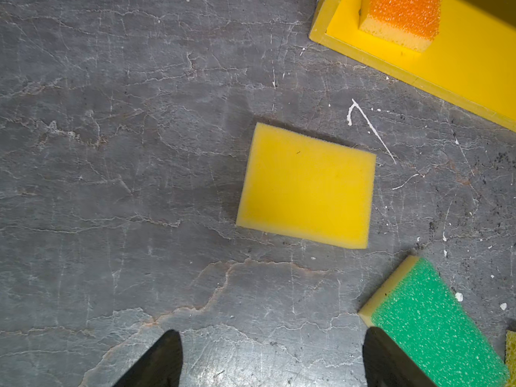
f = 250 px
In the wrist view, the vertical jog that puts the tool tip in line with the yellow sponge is 15mm up.
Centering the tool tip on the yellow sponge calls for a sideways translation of 26mm right.
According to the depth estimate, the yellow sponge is 185mm from the camera.
